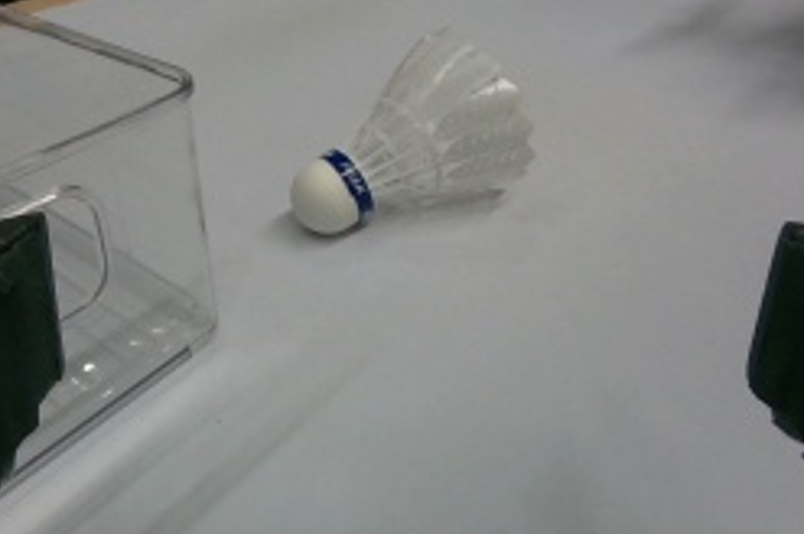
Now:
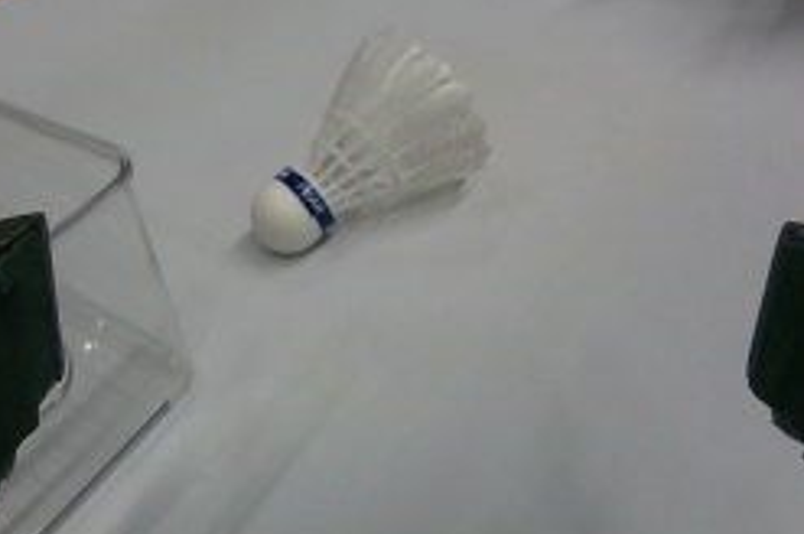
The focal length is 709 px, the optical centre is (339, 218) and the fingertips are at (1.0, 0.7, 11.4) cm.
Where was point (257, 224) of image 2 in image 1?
[296, 203]
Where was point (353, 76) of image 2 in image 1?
[405, 71]
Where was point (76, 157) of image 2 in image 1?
[139, 80]
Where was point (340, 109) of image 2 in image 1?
[390, 99]
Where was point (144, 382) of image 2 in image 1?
[168, 328]
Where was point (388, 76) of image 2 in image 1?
[441, 70]
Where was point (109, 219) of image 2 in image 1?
[161, 130]
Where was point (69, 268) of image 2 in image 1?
[110, 195]
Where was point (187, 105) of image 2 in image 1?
[236, 103]
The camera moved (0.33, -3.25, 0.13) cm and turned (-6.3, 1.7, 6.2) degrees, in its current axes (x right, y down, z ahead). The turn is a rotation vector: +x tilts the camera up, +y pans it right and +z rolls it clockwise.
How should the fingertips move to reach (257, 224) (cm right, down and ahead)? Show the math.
Match in image 1: (296, 203)
Lens distortion: small
Corrected for the turn = (296, 203) rotated by (6.3, -1.7, -6.2) degrees = (269, 130)
Parallax in y = 130 - 224 = -94 px
Pixels from centre = 130 - 218 = -88 px
Depth = (focal length * move down - pixels from centre * move ahead) / parallax = (709 * (-3.25) - (-88) * 0.13) / (-94) = (-2304.25 - (-11.44)) / (-94) = -2292.81 / (-94) = 24.4 cm
Right of the camera = (x - centre x) * depth / focal length = (257 - 339) * 24.4 / 709 = -2.8 cm
Down from the camera = (y - centre y) * depth / focal length = (224 - 218) * 24.4 / 709 = 0.2 cm
Offset = (right, down, depth) - fingertips = (-2.8, 0.2, 24.4) - (1.0, 0.7, 11.4) = (-3.8, -0.5, 13.0) cm
Would closing now pinch that exact spot? no
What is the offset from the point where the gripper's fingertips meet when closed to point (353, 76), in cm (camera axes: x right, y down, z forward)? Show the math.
Match in image 1: (405, 71)
Lens distortion: small
Corrected for the turn = (405, 71) rotated by (6.3, -1.7, -6.2) degrees = (365, -17)
Parallax in y = -17 - 76 = -93 px
Pixels from centre = -17 - 218 = -235 px
Depth = (focal length * move down - pixels from centre * move ahead) / parallax = (709 * (-3.25) - (-235) * 0.13) / (-93) = (-2304.25 - (-30.55)) / (-93) = -2273.7 / (-93) = 24.4 cm
Right of the camera = (x - centre x) * depth / focal length = (353 - 339) * 24.4 / 709 = 0.5 cm
Down from the camera = (y - centre y) * depth / focal length = (76 - 218) * 24.4 / 709 = -4.9 cm
Offset = (right, down, depth) - fingertips = (0.5, -4.9, 24.4) - (1.0, 0.7, 11.4) = (-0.5, -5.6, 13.0) cm
Would closing now pinch that exact spot? no
